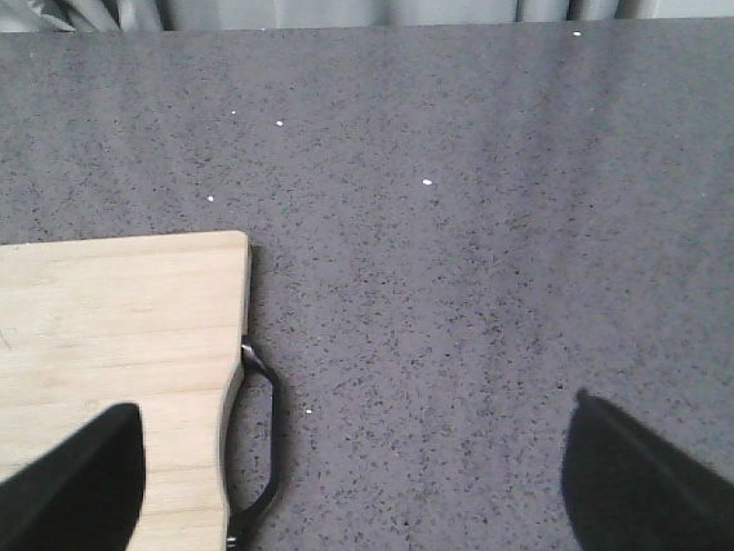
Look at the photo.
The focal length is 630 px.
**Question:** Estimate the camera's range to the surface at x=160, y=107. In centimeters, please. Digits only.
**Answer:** 52.4

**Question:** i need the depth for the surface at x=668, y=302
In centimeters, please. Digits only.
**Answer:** 36.5

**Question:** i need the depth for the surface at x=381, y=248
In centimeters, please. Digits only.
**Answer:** 40.2

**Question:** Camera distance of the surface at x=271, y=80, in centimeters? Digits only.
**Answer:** 55.0

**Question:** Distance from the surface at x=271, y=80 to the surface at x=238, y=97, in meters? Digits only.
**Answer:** 0.037

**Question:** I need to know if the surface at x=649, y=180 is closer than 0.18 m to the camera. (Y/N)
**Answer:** N

